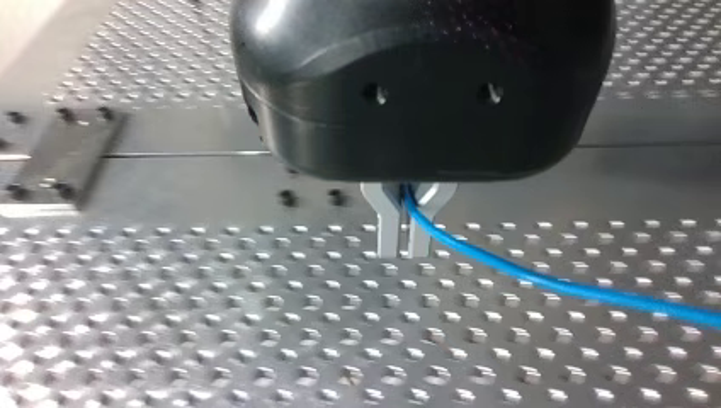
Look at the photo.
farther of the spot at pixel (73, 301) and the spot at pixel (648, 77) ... the spot at pixel (648, 77)
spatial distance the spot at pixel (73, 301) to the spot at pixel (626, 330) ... 27.8 cm
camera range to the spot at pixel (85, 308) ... 26.8 cm
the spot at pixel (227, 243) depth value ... 29.4 cm
